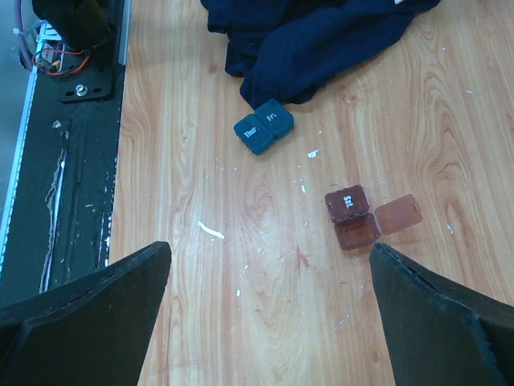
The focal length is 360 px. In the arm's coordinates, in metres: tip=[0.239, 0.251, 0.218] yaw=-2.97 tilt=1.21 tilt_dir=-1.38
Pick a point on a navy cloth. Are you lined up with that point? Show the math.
Navy cloth: pixel (293, 38)
Spot straight below the gripper: (290, 298)
Offset right in the image ≈ 0.008 m
Offset up in the image ≈ 0.254 m
Image right, in the arm's axes = (cos(yaw), sin(yaw)) = (cos(-2.97), sin(-2.97)) = (-0.985, -0.171)
Image up, in the arm's axes = (-sin(yaw), cos(yaw)) = (0.171, -0.985)
Move = offset right * image right + offset up * image up = 0.008 * (-0.985, -0.171) + 0.254 * (0.171, -0.985) = (0.036, -0.252) m
New position = tip + move = (0.239, 0.251) + (0.036, -0.252) = (0.275, -0.001) m
Distance to move = sqrt(0.036^2 + (-0.252)^2) = 0.255 m
Lined up (within 0.02 m)? 0.255 >= 0.02, so no
